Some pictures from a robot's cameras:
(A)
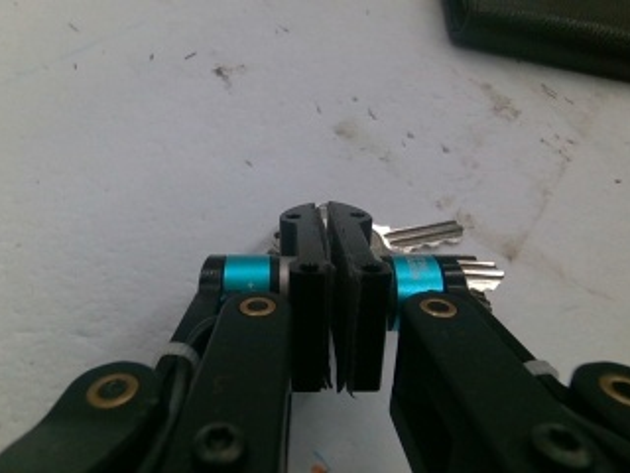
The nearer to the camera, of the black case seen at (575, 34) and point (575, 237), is point (575, 237).
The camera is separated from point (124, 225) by 118 millimeters.
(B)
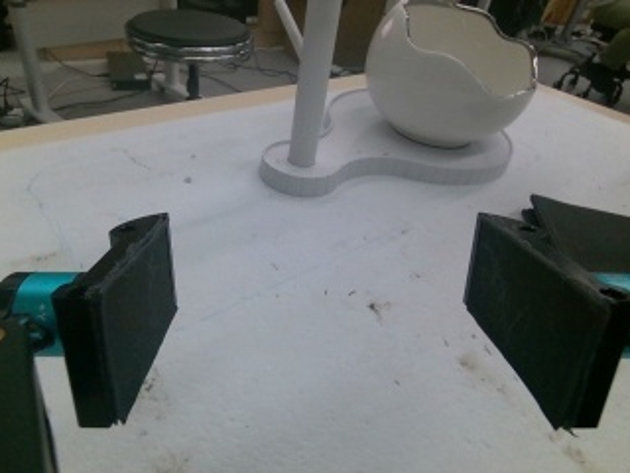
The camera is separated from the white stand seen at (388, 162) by 339 millimeters.
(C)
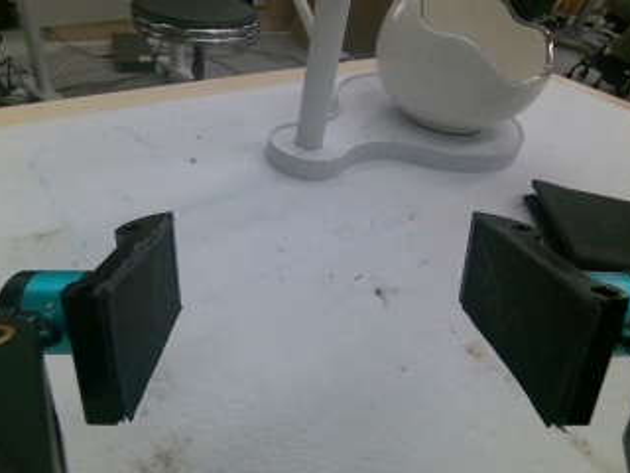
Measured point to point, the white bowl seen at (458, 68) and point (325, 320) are 206 millimeters apart.
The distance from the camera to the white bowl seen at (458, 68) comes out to 302 millimeters.
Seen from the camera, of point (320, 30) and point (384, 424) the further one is point (320, 30).
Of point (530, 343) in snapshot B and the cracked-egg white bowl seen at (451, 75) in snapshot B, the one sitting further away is the cracked-egg white bowl seen at (451, 75) in snapshot B.
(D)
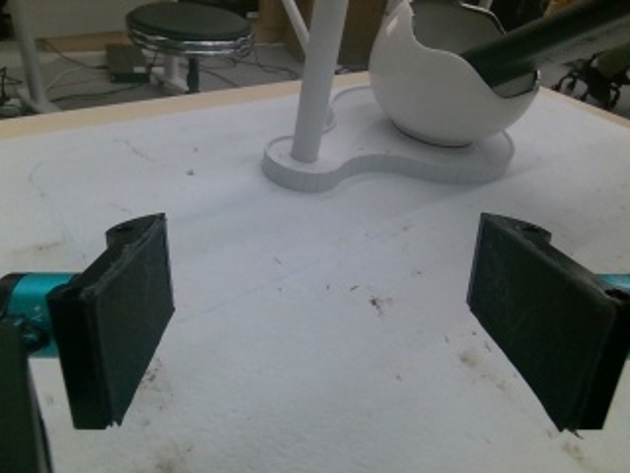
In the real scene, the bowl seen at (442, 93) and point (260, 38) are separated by 2771 millimeters, point to point.
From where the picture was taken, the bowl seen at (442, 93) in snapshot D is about 317 millimeters away.
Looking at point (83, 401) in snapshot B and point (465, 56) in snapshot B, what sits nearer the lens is point (83, 401) in snapshot B.
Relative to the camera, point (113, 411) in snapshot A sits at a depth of 51 millimeters.
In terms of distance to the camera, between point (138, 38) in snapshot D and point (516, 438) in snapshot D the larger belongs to point (138, 38) in snapshot D.
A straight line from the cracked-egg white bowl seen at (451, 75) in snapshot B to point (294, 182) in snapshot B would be 133 millimeters long.
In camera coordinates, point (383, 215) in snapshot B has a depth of 297 millimeters.
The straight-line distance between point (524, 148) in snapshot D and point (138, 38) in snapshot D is 896 millimeters.
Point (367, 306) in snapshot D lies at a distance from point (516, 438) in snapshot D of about 86 millimeters.
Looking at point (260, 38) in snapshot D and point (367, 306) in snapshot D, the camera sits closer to point (367, 306) in snapshot D.
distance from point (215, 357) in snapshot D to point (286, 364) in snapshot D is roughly 31 millimeters
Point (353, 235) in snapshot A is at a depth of 90 millimeters.
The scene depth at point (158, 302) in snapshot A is 109 millimeters.
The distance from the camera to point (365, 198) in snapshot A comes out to 143 millimeters.
